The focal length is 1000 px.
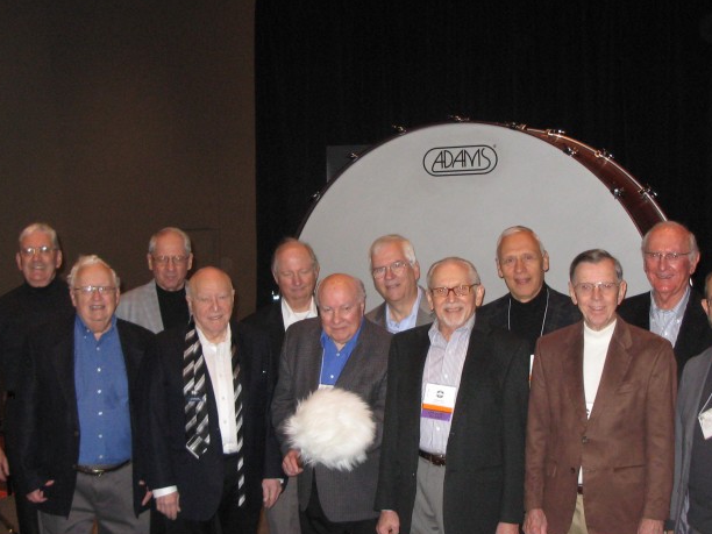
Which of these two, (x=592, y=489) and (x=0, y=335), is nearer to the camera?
(x=592, y=489)

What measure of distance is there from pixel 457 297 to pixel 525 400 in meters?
0.38

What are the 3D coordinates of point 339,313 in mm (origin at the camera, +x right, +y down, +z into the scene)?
(-60, 166, 3535)

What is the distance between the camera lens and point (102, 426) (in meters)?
3.69

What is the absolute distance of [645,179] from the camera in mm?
7725

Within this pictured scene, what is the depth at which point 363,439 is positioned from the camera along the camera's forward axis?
134 inches

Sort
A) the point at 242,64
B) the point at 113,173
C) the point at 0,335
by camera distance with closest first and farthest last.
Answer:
the point at 0,335 < the point at 113,173 < the point at 242,64

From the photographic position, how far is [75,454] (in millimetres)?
3646

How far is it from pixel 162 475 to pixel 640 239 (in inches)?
93.8

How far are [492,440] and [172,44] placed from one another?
23.1 feet

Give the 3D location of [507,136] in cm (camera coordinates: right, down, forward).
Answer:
(75, -64, 499)

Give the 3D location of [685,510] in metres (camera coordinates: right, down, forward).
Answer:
(1.00, 0.74, 3.03)

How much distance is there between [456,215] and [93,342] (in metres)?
2.18

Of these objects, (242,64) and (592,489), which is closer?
(592,489)

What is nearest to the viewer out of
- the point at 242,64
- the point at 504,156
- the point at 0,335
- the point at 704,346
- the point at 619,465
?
the point at 619,465

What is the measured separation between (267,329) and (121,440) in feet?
2.34

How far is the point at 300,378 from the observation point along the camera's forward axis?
366cm

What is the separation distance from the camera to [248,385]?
3623 mm

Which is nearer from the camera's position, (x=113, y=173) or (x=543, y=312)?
(x=543, y=312)

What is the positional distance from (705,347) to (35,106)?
232 inches

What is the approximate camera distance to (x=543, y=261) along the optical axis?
13.2 ft

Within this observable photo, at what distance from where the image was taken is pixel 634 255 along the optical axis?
4.57 m

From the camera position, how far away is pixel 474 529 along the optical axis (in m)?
3.06
